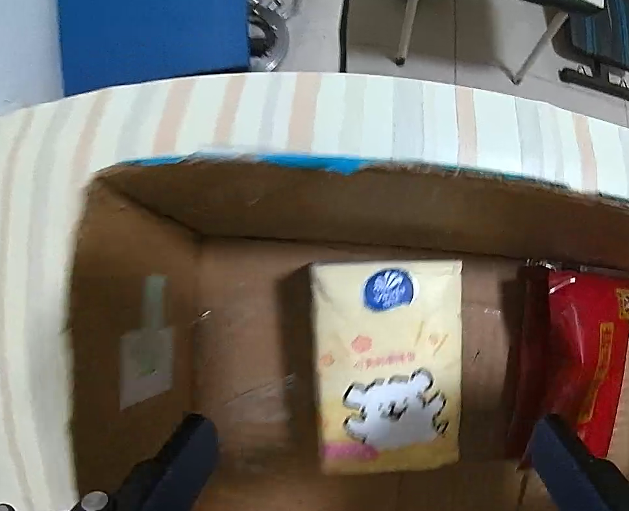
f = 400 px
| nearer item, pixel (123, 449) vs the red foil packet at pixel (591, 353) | Pixel (123, 449) |
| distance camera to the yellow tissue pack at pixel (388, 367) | 151 millimeters |
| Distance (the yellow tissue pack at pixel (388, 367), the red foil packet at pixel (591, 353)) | 108 millimeters |
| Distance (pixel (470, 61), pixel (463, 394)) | 1015 millimeters |
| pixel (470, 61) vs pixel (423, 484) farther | Pixel (470, 61) |
